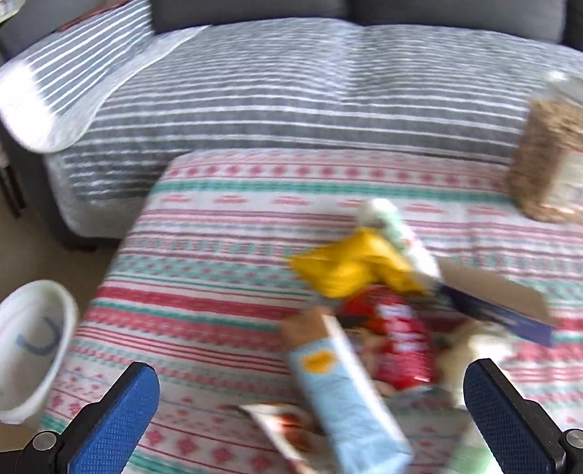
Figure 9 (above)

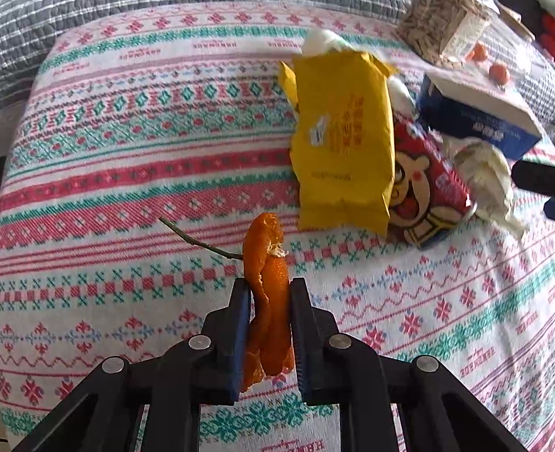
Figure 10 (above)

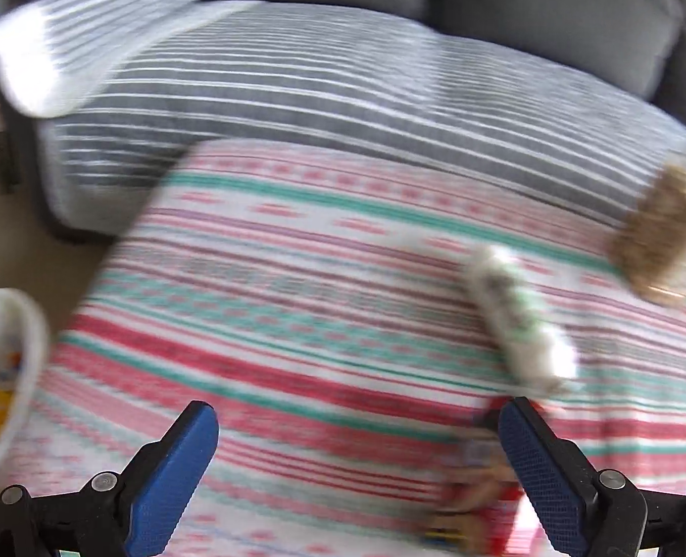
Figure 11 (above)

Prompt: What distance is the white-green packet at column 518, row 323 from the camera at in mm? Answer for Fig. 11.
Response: 199mm

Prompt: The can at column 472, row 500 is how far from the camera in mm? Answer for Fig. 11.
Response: 130mm

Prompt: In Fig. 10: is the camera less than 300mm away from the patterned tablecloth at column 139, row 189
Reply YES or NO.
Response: YES

